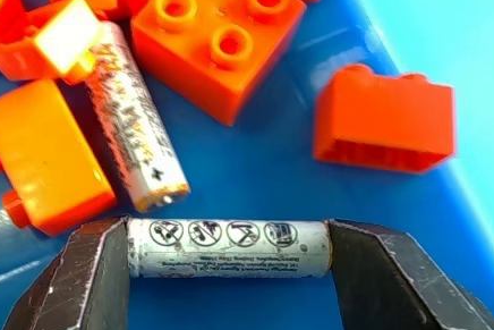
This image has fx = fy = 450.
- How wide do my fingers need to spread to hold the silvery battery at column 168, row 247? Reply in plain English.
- For the silvery battery at column 168, row 247, the width is 0.5 in.
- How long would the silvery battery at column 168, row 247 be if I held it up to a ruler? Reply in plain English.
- The longest visible dimension of the silvery battery at column 168, row 247 is 1.9 in.
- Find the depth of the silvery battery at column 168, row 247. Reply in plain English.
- The scene depth at the silvery battery at column 168, row 247 is 4.1 in.
